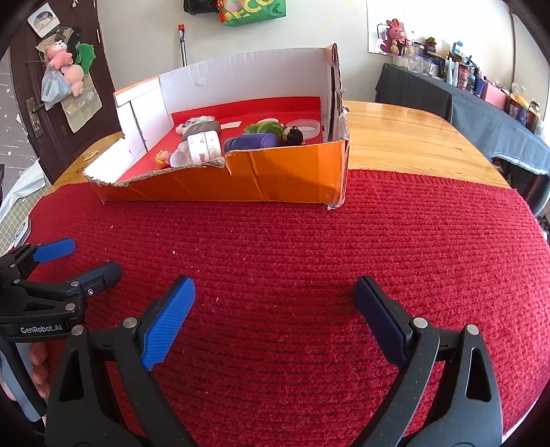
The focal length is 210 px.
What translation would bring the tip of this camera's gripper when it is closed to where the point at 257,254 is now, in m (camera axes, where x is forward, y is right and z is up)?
(0.007, -0.011, 0.015)

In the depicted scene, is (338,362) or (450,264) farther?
(450,264)

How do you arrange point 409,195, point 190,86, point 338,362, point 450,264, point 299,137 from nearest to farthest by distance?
point 338,362 < point 450,264 < point 409,195 < point 299,137 < point 190,86

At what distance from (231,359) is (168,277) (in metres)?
0.070

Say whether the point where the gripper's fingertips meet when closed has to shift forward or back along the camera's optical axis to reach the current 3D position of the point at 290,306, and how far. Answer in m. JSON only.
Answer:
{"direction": "back", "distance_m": 0.020}

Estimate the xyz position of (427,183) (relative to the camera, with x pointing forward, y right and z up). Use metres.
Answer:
(0.167, 0.151, 0.037)

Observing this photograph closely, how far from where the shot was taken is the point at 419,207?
14.7cm

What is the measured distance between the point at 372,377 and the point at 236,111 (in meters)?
0.353

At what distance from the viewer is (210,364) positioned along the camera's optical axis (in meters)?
0.089

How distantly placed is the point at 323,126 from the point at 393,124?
0.141m

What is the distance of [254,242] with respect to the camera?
0.142 metres

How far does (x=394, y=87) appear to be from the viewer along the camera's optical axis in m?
0.783

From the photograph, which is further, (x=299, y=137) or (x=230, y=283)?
(x=299, y=137)

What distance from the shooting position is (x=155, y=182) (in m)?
0.139

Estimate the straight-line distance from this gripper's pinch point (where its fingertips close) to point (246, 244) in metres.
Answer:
0.031

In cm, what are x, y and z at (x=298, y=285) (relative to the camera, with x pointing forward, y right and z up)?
(11.8, 1.4, -3.7)

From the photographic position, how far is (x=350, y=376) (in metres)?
0.078

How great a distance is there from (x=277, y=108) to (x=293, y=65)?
0.072 m

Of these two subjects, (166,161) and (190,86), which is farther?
(190,86)

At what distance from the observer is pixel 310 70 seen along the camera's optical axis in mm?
237

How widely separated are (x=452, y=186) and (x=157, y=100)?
1.421 feet

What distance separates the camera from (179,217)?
0.550 ft

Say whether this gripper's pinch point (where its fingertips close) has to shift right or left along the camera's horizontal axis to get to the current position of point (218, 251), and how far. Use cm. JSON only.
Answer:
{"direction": "left", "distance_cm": 3.9}

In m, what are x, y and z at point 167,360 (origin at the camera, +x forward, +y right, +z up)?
(0.090, -0.060, -0.079)

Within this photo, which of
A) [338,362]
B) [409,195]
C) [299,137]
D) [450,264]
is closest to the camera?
[338,362]

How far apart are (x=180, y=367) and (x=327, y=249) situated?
11.5 cm

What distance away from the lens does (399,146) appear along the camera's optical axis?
8.95 inches
